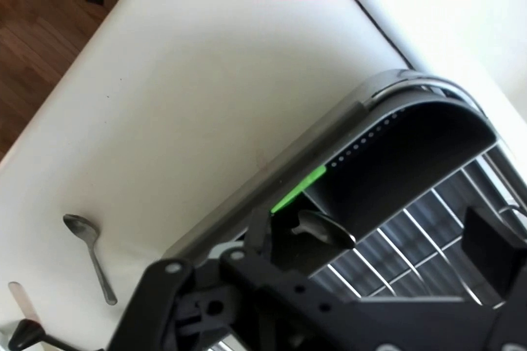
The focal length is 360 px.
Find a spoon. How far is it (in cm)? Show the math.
Location: (331, 232)
Edges: (298, 220), (355, 239)
Span in the image = sqrt((355 - 298)**2 + (239 - 220)**2) = 60 px
Actual span ~ 4.0 cm
Depth = focal length * actual span / span in the image = 360 * 4.0 / 60 = 24.0 cm
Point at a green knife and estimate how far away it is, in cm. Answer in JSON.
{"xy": [299, 189], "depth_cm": 20.2}
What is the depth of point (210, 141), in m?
0.362
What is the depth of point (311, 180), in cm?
20.0
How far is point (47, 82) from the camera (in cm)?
129.7
